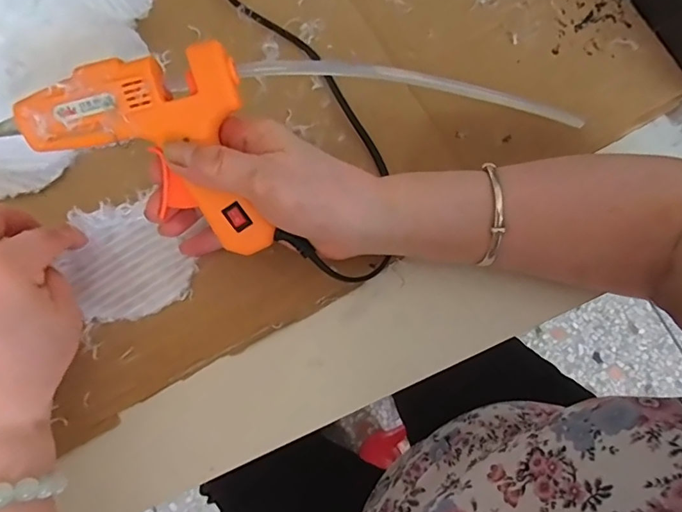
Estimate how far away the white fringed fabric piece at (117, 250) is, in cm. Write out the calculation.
Endpoints: (54, 266), (197, 266)
Physical size ≈ 9.2 cm
Size in pixels = 197 - 54 = 143 px
Focal length ≈ 490 px
Depth = focal length · physical size / size in pixels = 490 · 9.2 / 143 = 31.5 cm
